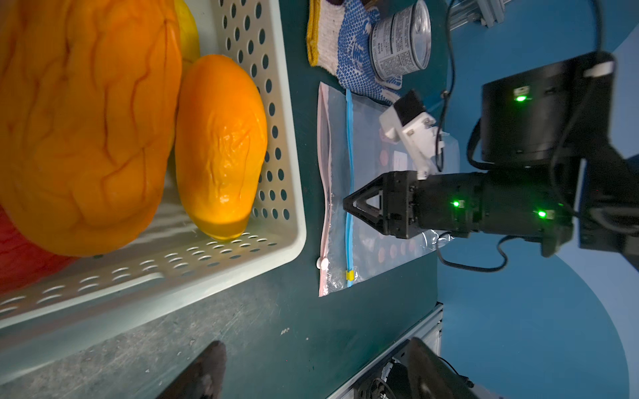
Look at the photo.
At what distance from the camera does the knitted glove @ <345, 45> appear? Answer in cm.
Approximately 28.7 centimetres.
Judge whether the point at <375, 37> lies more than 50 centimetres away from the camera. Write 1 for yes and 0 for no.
0
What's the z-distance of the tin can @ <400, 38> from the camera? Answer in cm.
Roughly 28.6 centimetres from the viewpoint.
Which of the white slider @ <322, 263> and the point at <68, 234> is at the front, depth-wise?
The point at <68, 234> is nearer.
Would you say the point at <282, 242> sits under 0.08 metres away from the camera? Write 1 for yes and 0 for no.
0
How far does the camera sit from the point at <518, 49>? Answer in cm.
Approximately 47.7 centimetres.
